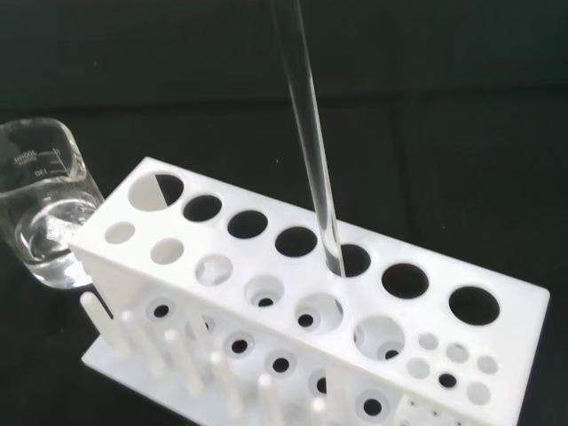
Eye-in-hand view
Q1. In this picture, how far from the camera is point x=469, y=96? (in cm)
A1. It's roughly 46.9 cm from the lens.

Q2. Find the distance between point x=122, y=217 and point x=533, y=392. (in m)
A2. ~0.245 m

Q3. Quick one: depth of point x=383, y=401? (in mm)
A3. Close to 299 mm.

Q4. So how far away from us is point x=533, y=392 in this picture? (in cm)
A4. Close to 30.3 cm.

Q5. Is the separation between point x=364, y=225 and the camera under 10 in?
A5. no

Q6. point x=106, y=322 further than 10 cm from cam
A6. yes

